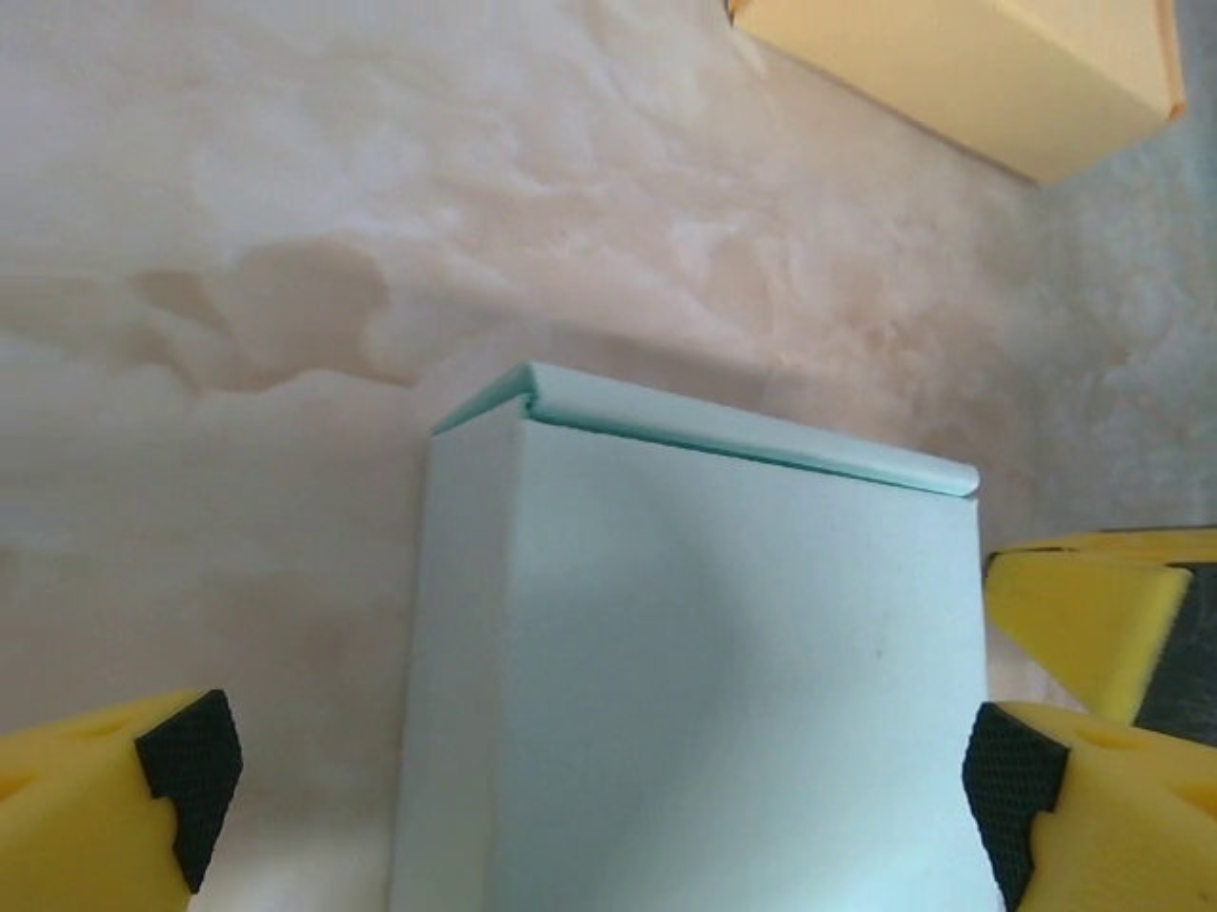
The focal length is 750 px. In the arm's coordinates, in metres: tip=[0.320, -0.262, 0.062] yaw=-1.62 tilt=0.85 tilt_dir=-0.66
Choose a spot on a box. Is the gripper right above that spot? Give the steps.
Box: pixel (698, 646)
Going straight down, the gripper lands at: (585, 731)
Error right in the image ~ 0.018 m
Error up in the image ~ 0.011 m
Image right, in the arm's axes = (cos(yaw), sin(yaw)) = (cos(-1.62), sin(-1.62)) = (-0.049, -0.999)
Image up, in the arm's axes = (-sin(yaw), cos(yaw)) = (0.999, -0.049)
Move = error right * image right + error up * image up = 0.018 * (-0.049, -0.999) + 0.011 * (0.999, -0.049) = (0.010, -0.019) m
New position = tip + move = (0.320, -0.262) + (0.010, -0.019) = (0.330, -0.281) m
Length of the move = sqrt(0.010**2 + (-0.019)**2) = 0.021 m
Lined up (within 0.02 m)? 0.021 >= 0.02, so no
